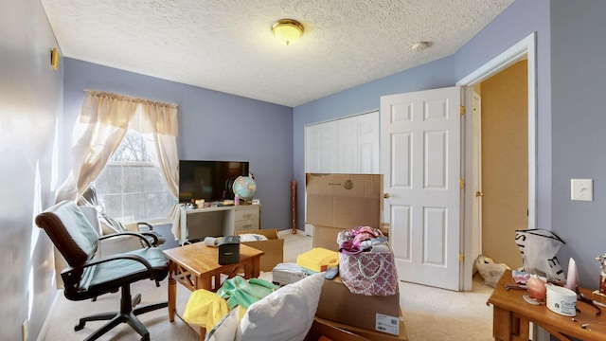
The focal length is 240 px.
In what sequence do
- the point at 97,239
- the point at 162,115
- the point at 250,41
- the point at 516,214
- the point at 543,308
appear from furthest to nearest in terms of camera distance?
the point at 162,115, the point at 516,214, the point at 250,41, the point at 97,239, the point at 543,308

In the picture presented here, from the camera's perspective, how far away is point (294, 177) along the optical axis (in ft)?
15.5

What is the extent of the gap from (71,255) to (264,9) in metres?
2.12

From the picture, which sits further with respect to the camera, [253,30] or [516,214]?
[516,214]

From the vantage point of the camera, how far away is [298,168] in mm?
4660

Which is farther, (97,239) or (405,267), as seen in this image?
(405,267)

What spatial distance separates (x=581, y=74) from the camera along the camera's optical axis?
128 centimetres

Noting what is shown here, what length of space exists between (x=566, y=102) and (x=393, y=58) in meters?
1.64

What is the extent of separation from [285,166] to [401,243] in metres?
2.60

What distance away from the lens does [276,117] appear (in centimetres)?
450

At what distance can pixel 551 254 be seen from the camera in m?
1.32

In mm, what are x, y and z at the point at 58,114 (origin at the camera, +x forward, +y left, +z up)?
(2385, 2432, 560)

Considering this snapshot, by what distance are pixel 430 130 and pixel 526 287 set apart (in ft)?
5.44

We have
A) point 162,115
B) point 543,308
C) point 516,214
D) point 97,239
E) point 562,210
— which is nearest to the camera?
point 543,308

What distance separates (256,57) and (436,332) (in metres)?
2.99

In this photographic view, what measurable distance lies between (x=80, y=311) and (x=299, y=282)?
2.26 meters

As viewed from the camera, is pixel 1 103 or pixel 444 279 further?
pixel 444 279

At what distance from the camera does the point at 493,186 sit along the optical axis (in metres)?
2.85

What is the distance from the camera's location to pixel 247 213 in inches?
138

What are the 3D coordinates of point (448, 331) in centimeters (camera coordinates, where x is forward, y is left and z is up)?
(181, -110, -121)

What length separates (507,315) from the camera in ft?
3.59

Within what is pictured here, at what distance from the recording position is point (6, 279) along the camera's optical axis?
117 centimetres

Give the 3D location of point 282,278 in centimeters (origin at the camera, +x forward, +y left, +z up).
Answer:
(162, 14, -73)
